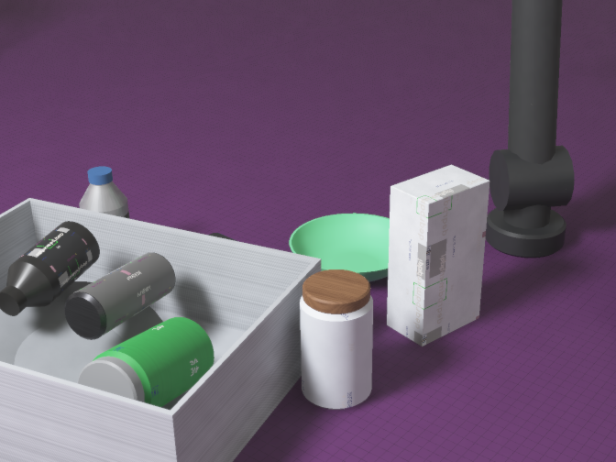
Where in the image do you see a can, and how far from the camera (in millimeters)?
[119, 295], 988 millimeters

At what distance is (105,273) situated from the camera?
1178 mm

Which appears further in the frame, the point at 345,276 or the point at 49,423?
the point at 345,276

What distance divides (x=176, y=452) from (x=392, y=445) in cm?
23.4

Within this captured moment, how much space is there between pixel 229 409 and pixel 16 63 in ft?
4.79

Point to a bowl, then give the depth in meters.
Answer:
[346, 243], 1.306 meters

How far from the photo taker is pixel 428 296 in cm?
106.3

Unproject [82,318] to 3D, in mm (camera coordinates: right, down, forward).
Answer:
(-231, 90, 973)

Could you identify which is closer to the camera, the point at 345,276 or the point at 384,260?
the point at 345,276

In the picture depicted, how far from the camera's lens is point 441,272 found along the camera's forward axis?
1062 mm

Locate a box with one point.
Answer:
[436,252]

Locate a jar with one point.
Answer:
(336, 338)

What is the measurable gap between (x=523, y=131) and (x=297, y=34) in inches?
46.85

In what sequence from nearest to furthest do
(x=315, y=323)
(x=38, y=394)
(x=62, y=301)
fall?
1. (x=38, y=394)
2. (x=315, y=323)
3. (x=62, y=301)

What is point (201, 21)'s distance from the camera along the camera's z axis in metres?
2.44

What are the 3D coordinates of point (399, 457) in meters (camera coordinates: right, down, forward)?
(0.089, 0.222, 0.917)

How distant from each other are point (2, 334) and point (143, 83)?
3.439ft

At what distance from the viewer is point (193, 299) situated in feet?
3.72

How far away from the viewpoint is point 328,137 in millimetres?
1691

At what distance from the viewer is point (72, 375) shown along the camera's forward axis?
3.292 feet

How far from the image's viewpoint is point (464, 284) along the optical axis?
1.10m
